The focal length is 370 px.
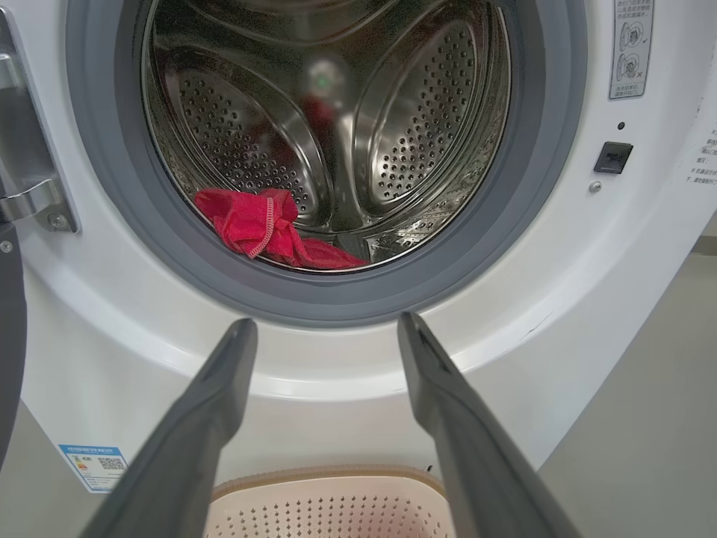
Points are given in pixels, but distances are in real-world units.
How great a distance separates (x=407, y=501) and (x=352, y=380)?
157 millimetres

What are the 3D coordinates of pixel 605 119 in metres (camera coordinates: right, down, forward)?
(0.164, -0.100, 0.246)

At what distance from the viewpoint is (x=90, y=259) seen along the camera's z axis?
26.1 centimetres

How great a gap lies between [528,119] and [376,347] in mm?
223

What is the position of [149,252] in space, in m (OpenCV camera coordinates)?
(-0.157, -0.012, 0.266)

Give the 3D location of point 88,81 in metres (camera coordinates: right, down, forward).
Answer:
(-0.158, -0.110, 0.197)

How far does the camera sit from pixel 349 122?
51.4cm

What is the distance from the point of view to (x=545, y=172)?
26.0 cm

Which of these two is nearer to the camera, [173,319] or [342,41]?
[173,319]

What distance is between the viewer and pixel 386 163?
1.857 feet

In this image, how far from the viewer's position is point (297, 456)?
1.325 feet

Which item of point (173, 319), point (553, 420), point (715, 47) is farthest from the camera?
point (553, 420)

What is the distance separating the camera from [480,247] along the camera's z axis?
0.964ft

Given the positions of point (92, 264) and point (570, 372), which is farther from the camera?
point (570, 372)

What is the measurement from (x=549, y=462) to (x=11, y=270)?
2.110ft

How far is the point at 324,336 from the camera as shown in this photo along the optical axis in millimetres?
331

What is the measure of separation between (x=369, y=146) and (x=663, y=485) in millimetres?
647

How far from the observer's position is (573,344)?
0.341 metres

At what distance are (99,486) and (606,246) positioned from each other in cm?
58.4

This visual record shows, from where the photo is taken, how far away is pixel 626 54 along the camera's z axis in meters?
0.223

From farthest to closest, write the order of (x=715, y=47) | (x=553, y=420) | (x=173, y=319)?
(x=553, y=420) > (x=173, y=319) > (x=715, y=47)

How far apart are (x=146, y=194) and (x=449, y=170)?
0.450m

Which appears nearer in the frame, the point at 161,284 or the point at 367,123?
the point at 161,284
